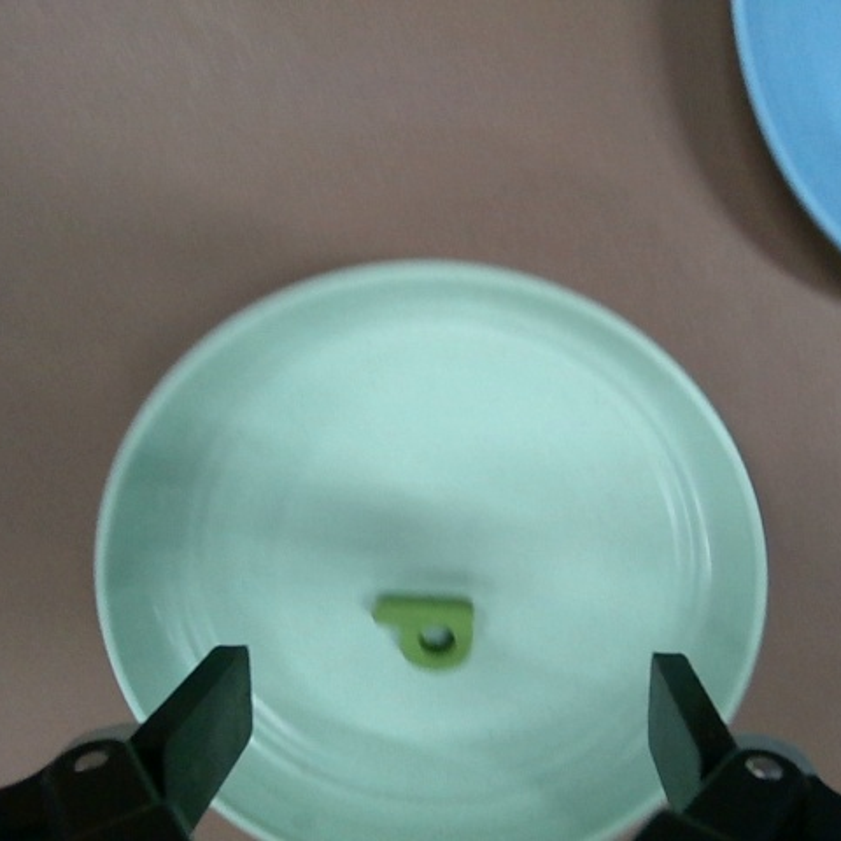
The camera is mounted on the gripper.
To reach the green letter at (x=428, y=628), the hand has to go left.
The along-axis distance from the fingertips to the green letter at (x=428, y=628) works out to 5.7 cm.
